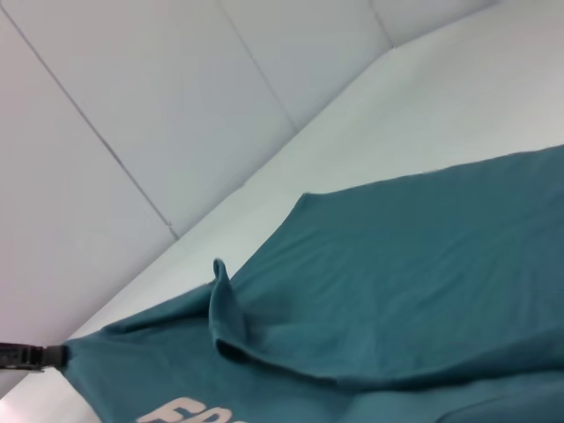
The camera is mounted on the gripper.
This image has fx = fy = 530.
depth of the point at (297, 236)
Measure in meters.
0.676 meters

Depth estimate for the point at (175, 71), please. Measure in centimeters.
104.4 centimeters

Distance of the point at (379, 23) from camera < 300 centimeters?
yes

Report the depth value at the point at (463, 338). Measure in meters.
0.374 meters

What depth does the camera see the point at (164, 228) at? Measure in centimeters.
102.8 centimeters

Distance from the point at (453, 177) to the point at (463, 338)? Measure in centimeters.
24.4 centimeters

